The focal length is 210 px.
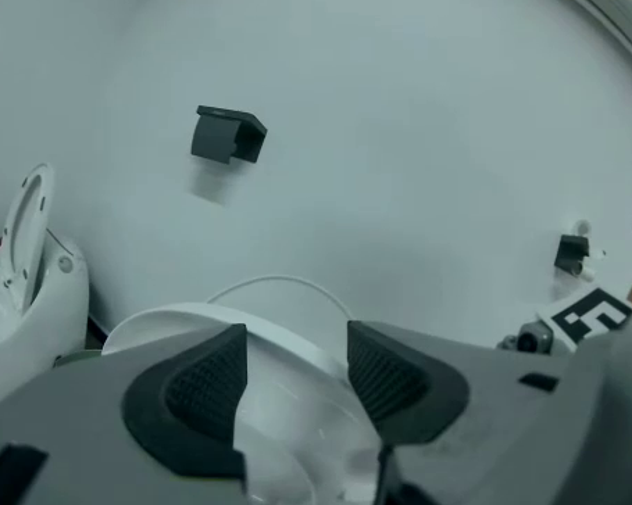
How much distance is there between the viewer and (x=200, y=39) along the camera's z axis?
1.528ft

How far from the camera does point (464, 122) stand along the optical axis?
0.454 metres

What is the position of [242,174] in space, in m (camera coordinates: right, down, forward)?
(-0.207, -0.219, 0.538)

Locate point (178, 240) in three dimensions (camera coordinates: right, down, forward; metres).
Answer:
(-0.442, -0.026, 0.593)

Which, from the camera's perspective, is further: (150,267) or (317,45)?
(150,267)

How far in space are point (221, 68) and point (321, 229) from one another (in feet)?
2.078

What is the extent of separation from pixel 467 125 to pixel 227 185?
71.1 cm

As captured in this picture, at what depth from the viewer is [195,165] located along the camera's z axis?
21.56 inches

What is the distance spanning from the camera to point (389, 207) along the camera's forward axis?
51.5 cm

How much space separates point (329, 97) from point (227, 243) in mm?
512

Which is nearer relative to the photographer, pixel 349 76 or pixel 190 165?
pixel 349 76

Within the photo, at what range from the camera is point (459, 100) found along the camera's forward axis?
0.443m

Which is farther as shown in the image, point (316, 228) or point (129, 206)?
point (129, 206)

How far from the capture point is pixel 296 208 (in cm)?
53.9

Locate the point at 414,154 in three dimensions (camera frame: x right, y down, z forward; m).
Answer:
(0.263, -0.246, 0.485)

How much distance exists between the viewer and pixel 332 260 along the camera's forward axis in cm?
55.1

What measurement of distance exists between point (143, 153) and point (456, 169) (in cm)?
102.1

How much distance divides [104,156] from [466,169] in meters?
1.338

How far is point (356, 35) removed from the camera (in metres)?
0.432

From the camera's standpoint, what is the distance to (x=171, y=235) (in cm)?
59.3

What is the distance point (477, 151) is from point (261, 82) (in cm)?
65.7
